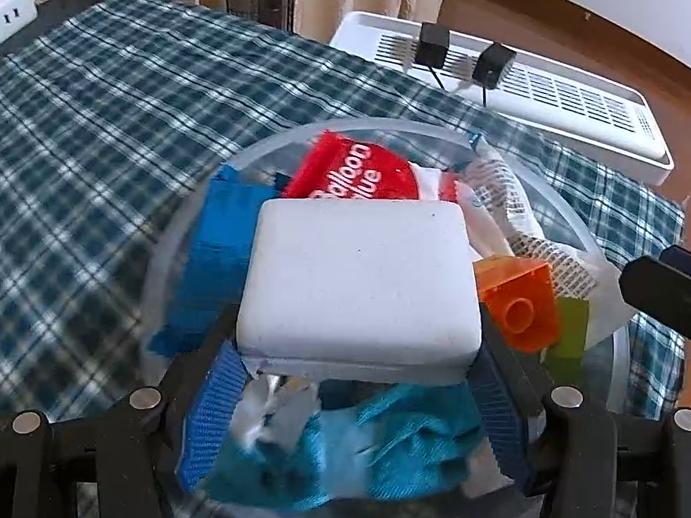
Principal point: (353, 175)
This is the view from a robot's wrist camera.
Question: Compute the position of the white power strip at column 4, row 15 relative to the camera in centimetres. Axis convention: x right, y up, z forward.
Answer: [-38.5, 19.8, 32.4]

